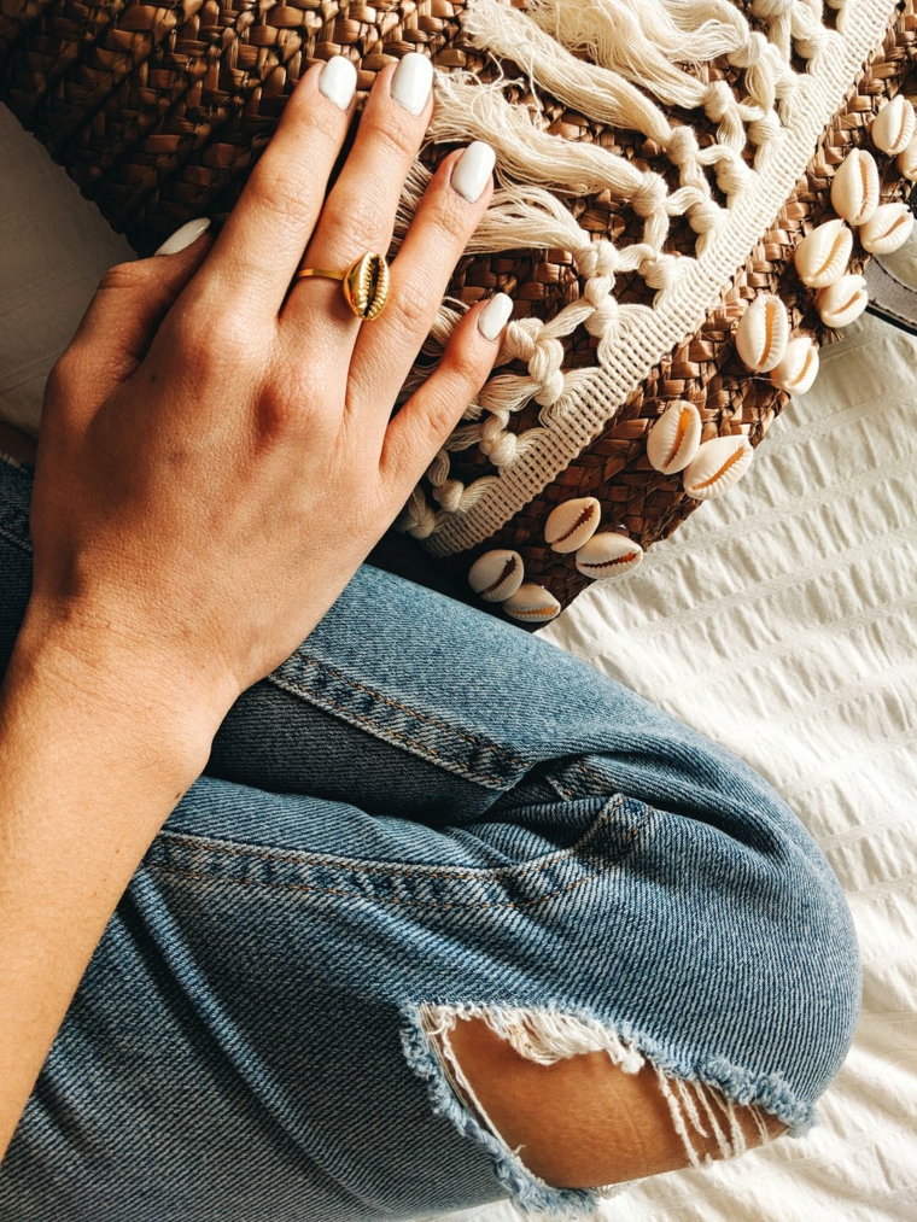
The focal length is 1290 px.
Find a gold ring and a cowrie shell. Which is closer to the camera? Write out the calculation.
Gold ring: pixel (360, 284), depth: about 32.6 cm
Cowrie shell: pixel (856, 187), depth: about 36.8 cm
Depths: 32.6 < 36.8
Answer: gold ring
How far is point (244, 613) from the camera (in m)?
0.336
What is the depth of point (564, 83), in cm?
33.5
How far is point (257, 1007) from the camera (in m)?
0.332
